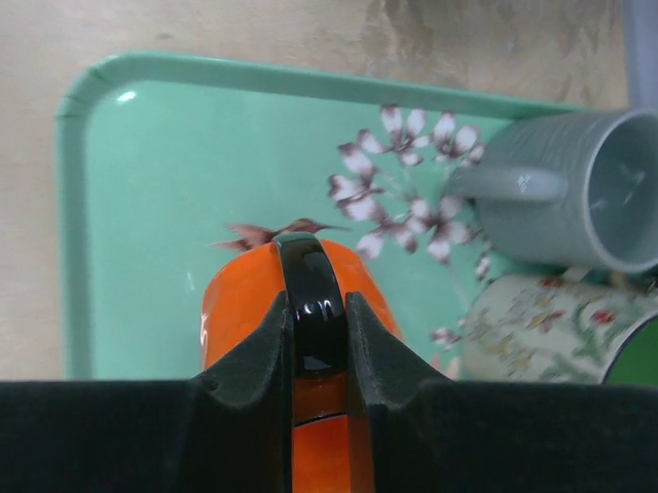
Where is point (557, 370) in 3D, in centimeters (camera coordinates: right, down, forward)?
(12.6, 6.8, 24.4)

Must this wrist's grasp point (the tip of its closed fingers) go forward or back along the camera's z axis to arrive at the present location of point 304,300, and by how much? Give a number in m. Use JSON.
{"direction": "back", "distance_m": 0.022}

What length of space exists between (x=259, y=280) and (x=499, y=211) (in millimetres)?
180

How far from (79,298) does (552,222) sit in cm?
26.0

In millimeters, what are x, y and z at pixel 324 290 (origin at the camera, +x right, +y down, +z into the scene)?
(-1, 13, 130)

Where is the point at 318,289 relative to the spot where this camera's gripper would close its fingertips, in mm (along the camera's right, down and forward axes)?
(-1, -5, -19)

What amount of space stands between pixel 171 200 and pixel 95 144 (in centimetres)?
4.6

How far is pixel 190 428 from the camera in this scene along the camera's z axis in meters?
0.036

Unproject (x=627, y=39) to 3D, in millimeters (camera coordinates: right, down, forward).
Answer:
(231, -160, 344)

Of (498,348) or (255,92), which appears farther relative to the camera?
(498,348)

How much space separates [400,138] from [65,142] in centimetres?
18.8

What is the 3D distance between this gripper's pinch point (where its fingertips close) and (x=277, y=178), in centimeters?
13.0

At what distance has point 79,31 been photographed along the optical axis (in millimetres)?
222

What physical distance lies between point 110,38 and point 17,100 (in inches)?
2.14

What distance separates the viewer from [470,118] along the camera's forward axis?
0.990 feet

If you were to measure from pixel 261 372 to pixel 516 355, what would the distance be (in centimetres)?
23.5

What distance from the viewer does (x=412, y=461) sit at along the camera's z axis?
1.71 inches

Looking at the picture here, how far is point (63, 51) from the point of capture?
221 millimetres

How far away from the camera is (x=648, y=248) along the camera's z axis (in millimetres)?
263

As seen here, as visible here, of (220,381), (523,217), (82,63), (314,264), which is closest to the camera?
(220,381)

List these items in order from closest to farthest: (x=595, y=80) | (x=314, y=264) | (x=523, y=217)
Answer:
(x=314, y=264) → (x=523, y=217) → (x=595, y=80)

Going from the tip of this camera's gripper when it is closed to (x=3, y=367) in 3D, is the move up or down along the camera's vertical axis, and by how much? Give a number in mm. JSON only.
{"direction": "down", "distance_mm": 46}

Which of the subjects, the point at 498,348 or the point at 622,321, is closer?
the point at 622,321

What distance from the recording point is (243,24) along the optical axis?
0.248 m

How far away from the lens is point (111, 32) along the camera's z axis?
0.227m

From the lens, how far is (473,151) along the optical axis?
0.306 m

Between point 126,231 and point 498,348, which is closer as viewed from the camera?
point 126,231
